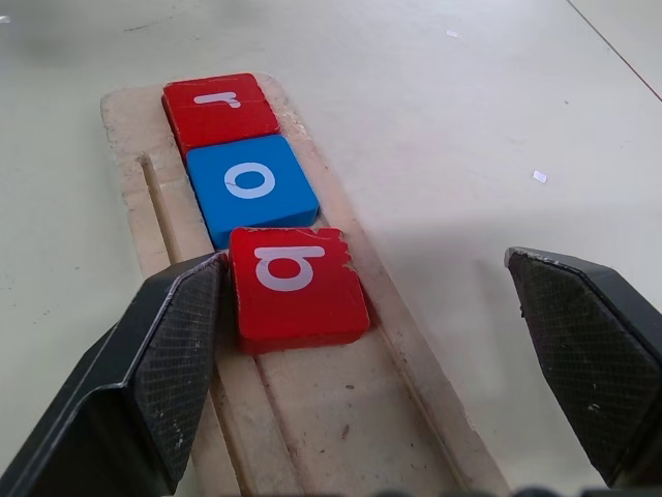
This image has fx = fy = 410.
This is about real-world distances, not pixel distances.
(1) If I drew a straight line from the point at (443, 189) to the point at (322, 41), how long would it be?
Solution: about 9.0 cm
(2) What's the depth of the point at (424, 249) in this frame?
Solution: about 12.2 cm
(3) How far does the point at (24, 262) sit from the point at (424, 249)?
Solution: about 10.8 cm
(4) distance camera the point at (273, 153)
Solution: about 12.0 cm
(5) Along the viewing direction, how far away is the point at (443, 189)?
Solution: about 13.8 cm
